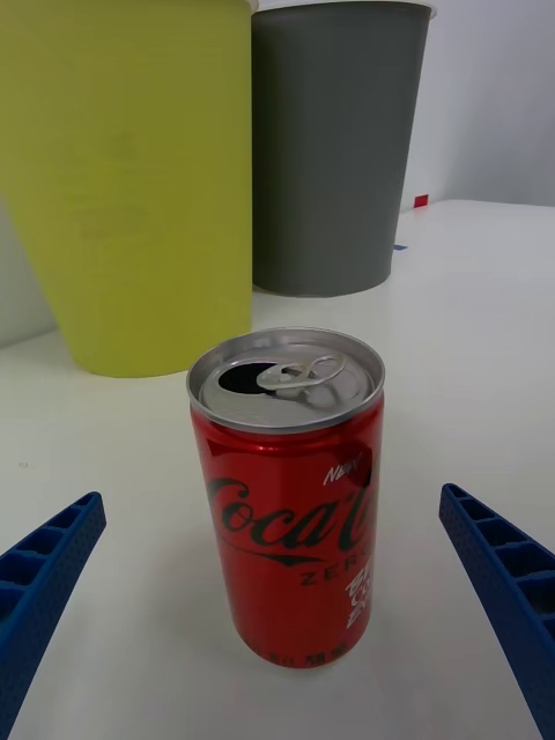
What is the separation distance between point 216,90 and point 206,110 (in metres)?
0.014

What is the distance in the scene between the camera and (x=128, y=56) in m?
0.230

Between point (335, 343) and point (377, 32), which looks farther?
point (377, 32)

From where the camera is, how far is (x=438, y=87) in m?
0.696

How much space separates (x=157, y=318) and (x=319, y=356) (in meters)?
0.211

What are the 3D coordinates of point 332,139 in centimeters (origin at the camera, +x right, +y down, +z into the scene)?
(4.7, -19.2, 37.2)

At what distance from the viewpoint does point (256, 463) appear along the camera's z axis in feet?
0.348

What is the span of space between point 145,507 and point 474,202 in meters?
0.791

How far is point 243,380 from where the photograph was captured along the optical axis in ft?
0.404

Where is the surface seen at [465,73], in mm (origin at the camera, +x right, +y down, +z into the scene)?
(304, -481, 722)

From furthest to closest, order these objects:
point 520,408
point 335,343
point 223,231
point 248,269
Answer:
1. point 248,269
2. point 223,231
3. point 520,408
4. point 335,343

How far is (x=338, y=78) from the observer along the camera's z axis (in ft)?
1.134

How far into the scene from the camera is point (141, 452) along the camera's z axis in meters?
0.261

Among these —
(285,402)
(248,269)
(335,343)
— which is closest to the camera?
(285,402)

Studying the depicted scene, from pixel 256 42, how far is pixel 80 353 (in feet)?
0.893

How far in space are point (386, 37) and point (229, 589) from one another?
387mm

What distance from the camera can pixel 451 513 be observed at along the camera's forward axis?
0.436ft

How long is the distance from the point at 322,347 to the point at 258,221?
0.333 metres

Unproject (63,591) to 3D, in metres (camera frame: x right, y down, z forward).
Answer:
(-0.053, 0.055, 0.113)

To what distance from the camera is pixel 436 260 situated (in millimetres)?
522

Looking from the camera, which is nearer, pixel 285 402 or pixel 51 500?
pixel 285 402

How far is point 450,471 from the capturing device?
0.744 ft

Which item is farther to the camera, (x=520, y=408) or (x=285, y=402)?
(x=520, y=408)
